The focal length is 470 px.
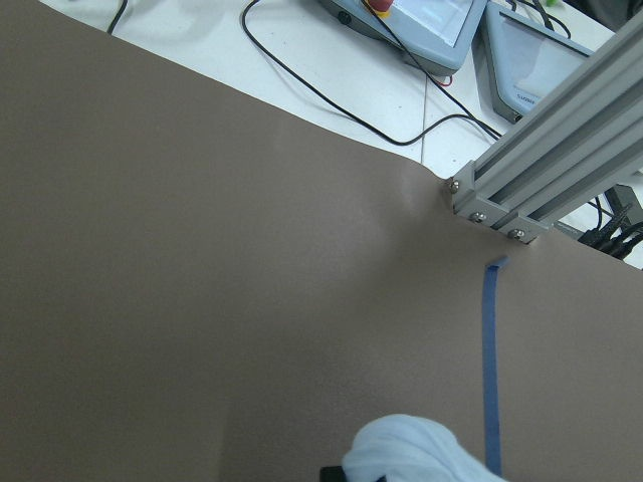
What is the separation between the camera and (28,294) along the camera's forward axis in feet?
0.654

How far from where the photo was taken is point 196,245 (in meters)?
0.241

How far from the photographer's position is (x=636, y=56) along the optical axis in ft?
0.706

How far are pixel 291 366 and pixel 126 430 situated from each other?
7.8 centimetres

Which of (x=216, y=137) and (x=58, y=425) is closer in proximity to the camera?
(x=58, y=425)

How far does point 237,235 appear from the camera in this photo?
253mm

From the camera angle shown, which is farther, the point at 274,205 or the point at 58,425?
the point at 274,205

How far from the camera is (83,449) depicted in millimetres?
181

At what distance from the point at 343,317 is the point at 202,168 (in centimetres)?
11.5

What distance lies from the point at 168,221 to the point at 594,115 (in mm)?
227

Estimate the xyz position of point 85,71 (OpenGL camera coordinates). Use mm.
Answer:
(-133, 97, -263)

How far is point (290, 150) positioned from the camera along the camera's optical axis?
0.296 meters

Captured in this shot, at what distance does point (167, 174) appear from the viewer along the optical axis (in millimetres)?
253

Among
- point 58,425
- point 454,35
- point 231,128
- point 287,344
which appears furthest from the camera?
point 454,35

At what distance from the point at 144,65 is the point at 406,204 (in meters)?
0.185

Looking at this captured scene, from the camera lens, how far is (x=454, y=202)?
32.4cm

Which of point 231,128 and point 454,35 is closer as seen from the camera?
point 231,128

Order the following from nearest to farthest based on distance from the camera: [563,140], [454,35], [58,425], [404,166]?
[58,425], [563,140], [404,166], [454,35]

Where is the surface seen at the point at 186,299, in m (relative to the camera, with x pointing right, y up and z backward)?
(-0.065, -0.027, -0.225)

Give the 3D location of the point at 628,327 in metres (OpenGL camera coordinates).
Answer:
(0.227, -0.062, -0.345)

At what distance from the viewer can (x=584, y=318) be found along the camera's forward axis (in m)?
0.330

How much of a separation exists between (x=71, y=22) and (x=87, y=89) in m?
0.053

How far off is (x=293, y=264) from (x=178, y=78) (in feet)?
0.453
